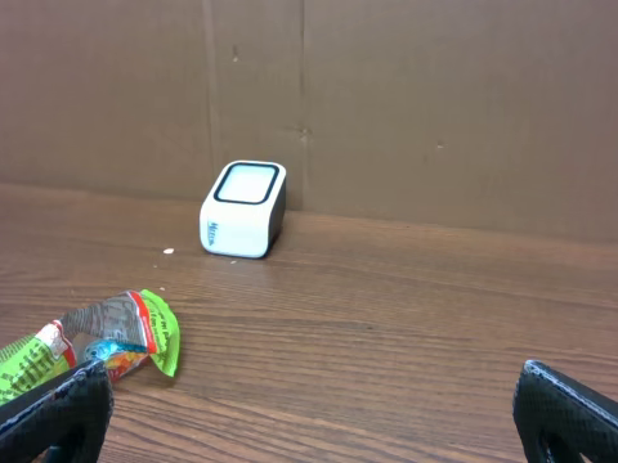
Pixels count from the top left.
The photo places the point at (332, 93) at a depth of 58 centimeters.
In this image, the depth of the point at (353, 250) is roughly 55 centimeters.
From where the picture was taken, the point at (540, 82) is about 52 centimeters away.
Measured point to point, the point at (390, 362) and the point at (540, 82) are 41 centimeters apart.
